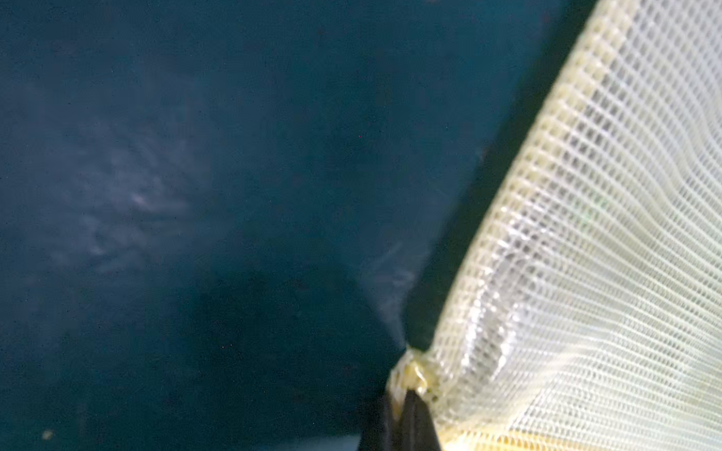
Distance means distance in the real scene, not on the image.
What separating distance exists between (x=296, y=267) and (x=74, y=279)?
0.04m

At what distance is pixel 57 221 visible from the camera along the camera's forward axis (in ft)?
0.21

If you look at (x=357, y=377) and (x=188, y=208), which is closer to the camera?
(x=188, y=208)

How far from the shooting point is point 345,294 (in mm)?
79

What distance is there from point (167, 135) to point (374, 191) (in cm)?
3.7

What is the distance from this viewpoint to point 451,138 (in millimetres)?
72

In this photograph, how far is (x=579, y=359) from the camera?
102 millimetres

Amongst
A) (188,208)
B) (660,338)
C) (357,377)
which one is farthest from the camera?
(660,338)

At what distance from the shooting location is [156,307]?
72mm

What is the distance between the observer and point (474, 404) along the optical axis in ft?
0.31

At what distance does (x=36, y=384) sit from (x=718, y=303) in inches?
7.80

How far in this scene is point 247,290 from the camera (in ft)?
0.24

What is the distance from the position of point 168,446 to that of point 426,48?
0.315ft

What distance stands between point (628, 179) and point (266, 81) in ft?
0.30

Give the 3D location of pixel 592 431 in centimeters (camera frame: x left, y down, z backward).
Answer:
(-8.3, 6.9, -11.4)

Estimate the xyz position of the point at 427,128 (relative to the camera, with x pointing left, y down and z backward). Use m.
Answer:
(-0.014, -0.019, -0.071)

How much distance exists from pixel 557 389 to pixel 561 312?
0.089 ft

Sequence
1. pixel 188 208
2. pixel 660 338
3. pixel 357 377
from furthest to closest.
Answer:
pixel 660 338 > pixel 357 377 > pixel 188 208

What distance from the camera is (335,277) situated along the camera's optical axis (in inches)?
3.03

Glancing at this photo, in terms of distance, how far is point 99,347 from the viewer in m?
0.07

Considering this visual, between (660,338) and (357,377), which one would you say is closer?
(357,377)

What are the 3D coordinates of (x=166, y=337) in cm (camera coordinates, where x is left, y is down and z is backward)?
(3.8, 2.1, -7.4)

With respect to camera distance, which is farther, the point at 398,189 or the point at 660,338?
the point at 660,338
